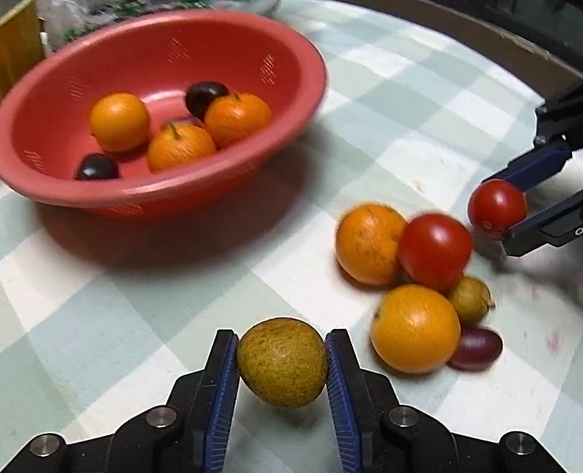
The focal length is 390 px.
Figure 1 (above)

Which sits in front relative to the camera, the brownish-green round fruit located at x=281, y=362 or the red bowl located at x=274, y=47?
brownish-green round fruit
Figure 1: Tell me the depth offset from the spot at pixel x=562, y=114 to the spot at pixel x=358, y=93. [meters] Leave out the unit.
0.101
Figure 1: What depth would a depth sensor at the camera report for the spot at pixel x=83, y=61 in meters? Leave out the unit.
0.224
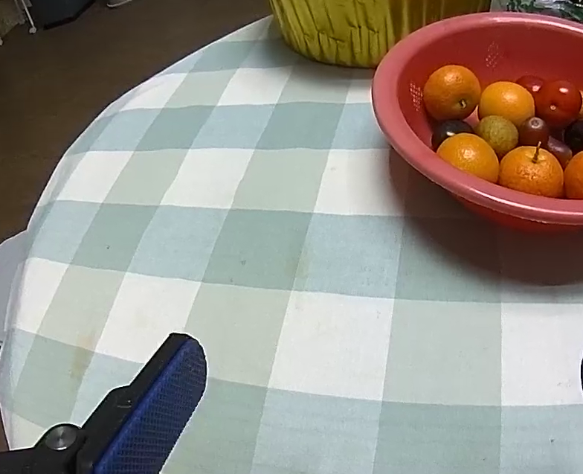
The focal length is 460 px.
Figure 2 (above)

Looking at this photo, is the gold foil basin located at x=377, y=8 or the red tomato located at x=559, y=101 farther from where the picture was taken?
gold foil basin
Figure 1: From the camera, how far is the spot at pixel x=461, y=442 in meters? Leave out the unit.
0.070
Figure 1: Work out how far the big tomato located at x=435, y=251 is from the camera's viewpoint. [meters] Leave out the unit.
0.142
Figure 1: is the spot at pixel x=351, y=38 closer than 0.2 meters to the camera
no
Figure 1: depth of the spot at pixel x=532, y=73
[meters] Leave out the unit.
1.597
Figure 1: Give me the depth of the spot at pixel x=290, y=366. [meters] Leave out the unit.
0.104
